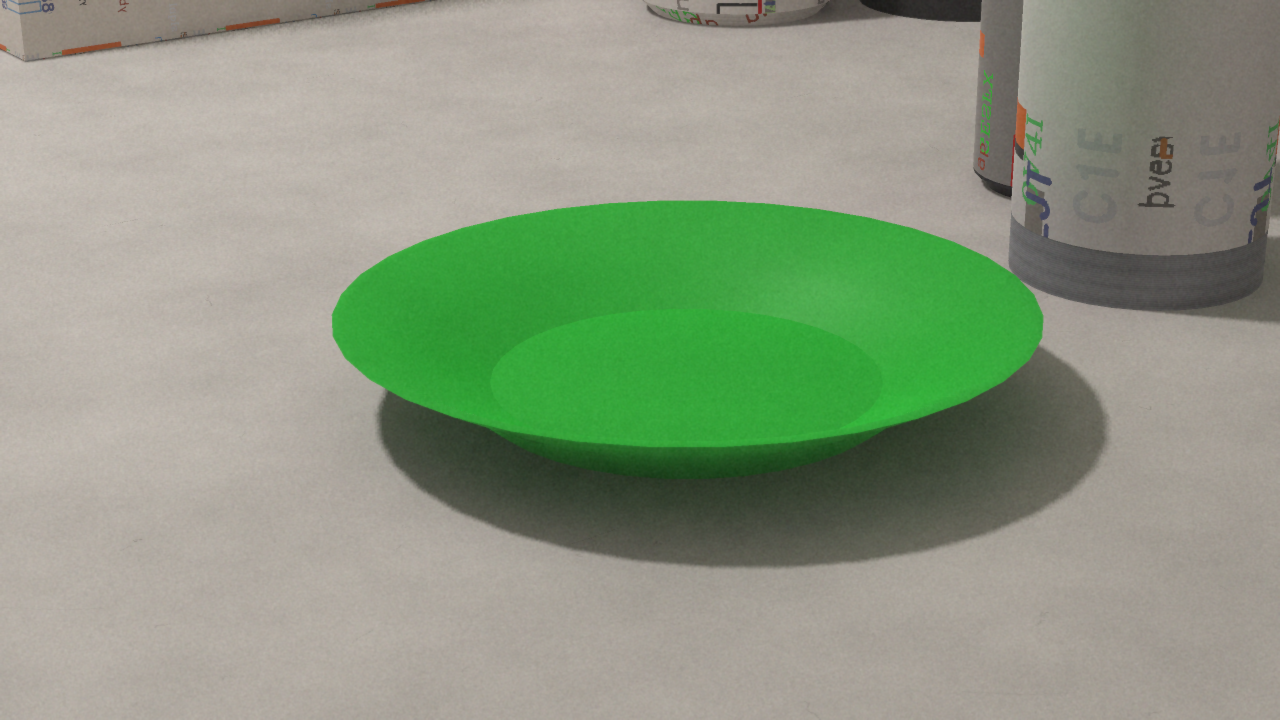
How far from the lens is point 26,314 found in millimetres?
542

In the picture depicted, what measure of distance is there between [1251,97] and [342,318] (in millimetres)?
232

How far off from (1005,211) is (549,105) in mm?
188

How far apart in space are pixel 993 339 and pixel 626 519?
0.331 ft

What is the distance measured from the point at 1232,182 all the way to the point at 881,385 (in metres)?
0.117

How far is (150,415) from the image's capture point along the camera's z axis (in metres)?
0.479

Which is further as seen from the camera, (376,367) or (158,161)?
(158,161)

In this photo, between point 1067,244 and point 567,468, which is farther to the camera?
point 1067,244

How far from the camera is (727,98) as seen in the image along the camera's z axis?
74.3cm

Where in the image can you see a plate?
(687, 332)

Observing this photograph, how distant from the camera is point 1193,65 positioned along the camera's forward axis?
51.5 centimetres

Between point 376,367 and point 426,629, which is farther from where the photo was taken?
point 376,367

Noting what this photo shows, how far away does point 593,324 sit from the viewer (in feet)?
1.707

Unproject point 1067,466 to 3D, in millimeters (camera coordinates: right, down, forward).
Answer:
(91, 23, 449)

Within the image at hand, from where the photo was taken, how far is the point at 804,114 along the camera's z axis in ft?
2.368

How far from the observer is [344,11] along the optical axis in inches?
34.48

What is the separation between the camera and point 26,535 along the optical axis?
0.422 m

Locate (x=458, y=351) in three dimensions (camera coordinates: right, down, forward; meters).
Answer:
(-0.043, -0.002, 0.493)
